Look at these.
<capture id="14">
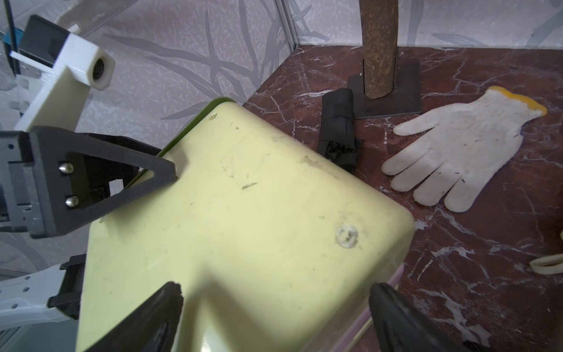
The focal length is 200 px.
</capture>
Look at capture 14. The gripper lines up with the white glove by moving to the right.
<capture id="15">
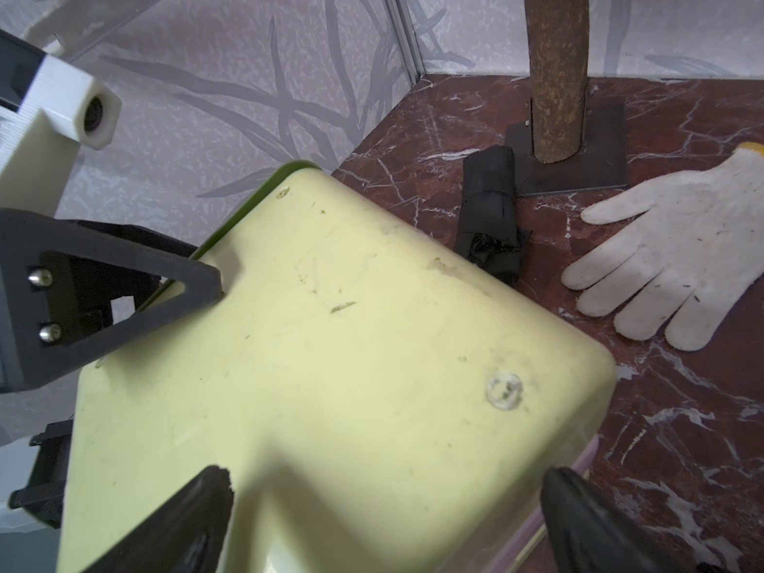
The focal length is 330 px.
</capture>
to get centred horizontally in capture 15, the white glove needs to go left.
